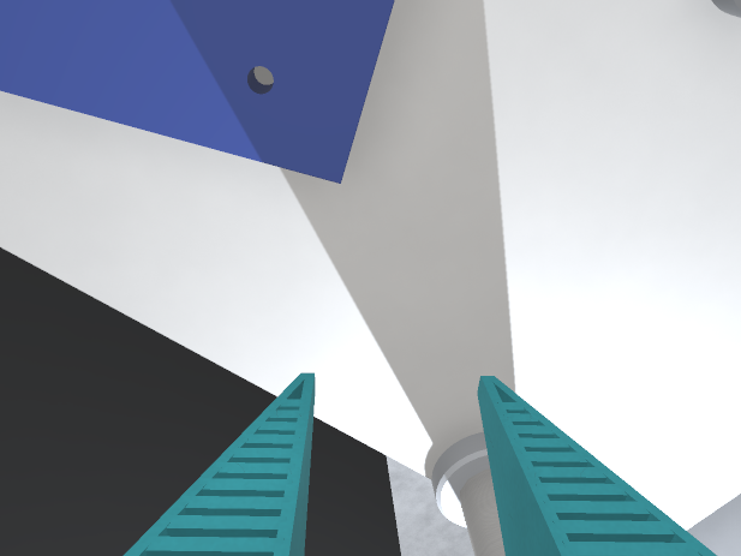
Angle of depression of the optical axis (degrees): 63
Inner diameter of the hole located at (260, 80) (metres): 0.012
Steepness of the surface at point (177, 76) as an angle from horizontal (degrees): 0
